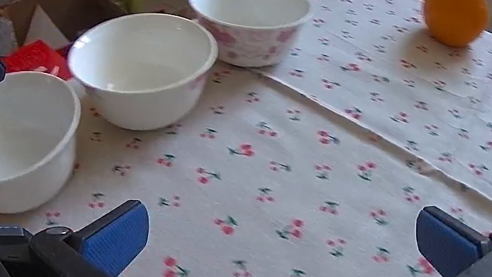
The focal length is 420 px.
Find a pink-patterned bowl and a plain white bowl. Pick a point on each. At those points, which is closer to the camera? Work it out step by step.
Pink-patterned bowl: pixel (237, 10), depth ≈ 41.2 cm
Plain white bowl: pixel (4, 142), depth ≈ 26.7 cm
Depths: 26.7 < 41.2
Answer: plain white bowl
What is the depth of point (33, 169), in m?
0.203
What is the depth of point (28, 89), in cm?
26.6
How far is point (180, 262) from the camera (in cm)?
23.1
